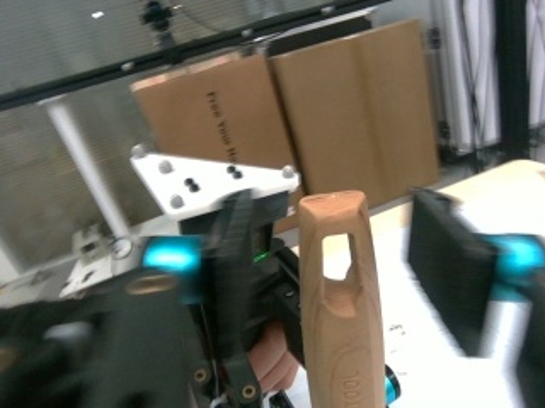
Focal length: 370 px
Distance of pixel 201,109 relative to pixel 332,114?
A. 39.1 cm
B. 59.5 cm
B
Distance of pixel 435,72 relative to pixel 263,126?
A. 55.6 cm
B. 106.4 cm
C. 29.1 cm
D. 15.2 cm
B
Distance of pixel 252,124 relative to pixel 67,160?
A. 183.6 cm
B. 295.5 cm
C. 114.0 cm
C
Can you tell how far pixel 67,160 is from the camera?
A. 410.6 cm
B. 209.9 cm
B
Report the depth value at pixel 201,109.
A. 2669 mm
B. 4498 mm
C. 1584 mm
C
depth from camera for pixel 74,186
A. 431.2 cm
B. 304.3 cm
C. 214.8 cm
C
